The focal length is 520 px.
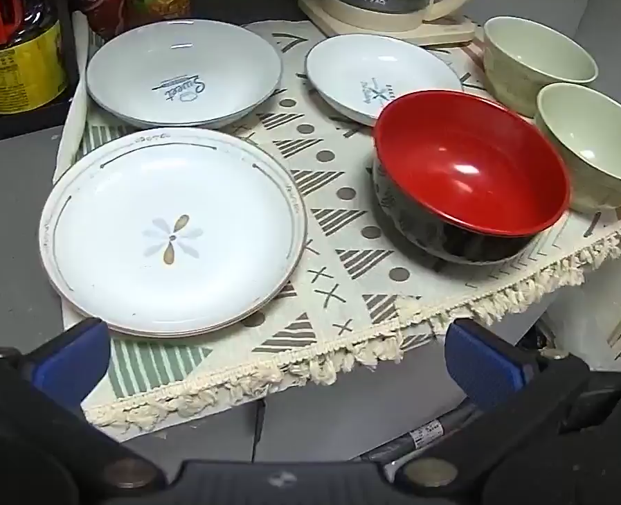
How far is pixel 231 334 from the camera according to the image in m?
0.348

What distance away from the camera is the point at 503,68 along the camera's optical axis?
530mm

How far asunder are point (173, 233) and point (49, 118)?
0.200m

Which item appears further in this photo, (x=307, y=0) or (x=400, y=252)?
(x=307, y=0)

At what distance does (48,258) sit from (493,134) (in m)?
0.387

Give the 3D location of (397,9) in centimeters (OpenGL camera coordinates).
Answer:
(11.1, 29.6, -58.0)

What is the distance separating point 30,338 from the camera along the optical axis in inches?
13.03

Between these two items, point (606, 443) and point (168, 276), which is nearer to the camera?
point (606, 443)

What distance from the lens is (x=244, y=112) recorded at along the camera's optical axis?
458 mm

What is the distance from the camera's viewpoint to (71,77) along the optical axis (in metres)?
0.436

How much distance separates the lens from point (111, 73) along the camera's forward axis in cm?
48.7

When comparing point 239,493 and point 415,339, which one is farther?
point 415,339

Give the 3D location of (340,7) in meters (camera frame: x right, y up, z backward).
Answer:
(0.041, 0.306, -0.595)

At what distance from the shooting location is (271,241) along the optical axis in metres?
0.392

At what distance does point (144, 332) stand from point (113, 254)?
0.088 meters

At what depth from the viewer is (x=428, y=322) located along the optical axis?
0.405 m

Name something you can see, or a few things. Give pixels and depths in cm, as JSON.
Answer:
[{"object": "glossy round flower plate", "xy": [174, 233], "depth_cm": 39.7}, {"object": "lacquered red bowl", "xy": [471, 174], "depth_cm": 45.7}, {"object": "smaller plate", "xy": [383, 76], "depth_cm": 57.0}, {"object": "woven patterned cloth", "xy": [355, 291], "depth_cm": 38.7}, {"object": "script plate", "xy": [185, 72], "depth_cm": 53.1}]

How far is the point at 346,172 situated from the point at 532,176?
17.0 cm
